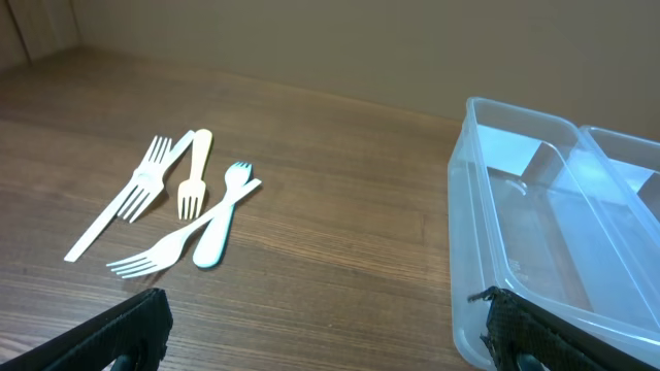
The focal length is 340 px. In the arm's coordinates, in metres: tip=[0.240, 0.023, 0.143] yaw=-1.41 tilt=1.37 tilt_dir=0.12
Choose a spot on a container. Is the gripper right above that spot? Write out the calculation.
Container: pixel (553, 238)
Going straight down, the gripper lands: below the picture
Gap right in the picture: about 0.285 m
Gap up in the picture: about 0.211 m
Picture right, in the arm's axes = (cos(yaw), sin(yaw)) = (cos(-1.41), sin(-1.41)) = (0.160, -0.987)
Picture up, in the arm's axes = (-sin(yaw), cos(yaw)) = (0.987, 0.160)
Move = gap right * picture right + gap up * picture up = 0.285 * (0.160, -0.987) + 0.211 * (0.987, 0.160) = (0.254, -0.248) m
Target = tip + move = (0.240, 0.023) + (0.254, -0.248) = (0.494, -0.225) m
Distance to move = sqrt(0.254^2 + (-0.248)^2) = 0.355 m
Lined up (within 0.02 m)? 0.355 >= 0.02, so no
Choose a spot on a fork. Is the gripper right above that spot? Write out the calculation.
Fork: pixel (150, 187)
Going straight down, the gripper lands: below the picture
Gap right in the picture: about -0.159 m
Gap up in the picture: about 0.207 m
Picture right, in the arm's axes = (cos(yaw), sin(yaw)) = (cos(-1.41), sin(-1.41)) = (0.160, -0.987)
Picture up, in the arm's axes = (-sin(yaw), cos(yaw)) = (0.987, 0.160)
Move = gap right * picture right + gap up * picture up = -0.159 * (0.160, -0.987) + 0.207 * (0.987, 0.160) = (0.179, 0.190) m
Target = tip + move = (0.240, 0.023) + (0.179, 0.190) = (0.419, 0.213) m
Distance to move = sqrt(0.179^2 + 0.190^2) = 0.261 m
Lined up (within 0.02 m)? 0.261 >= 0.02, so no
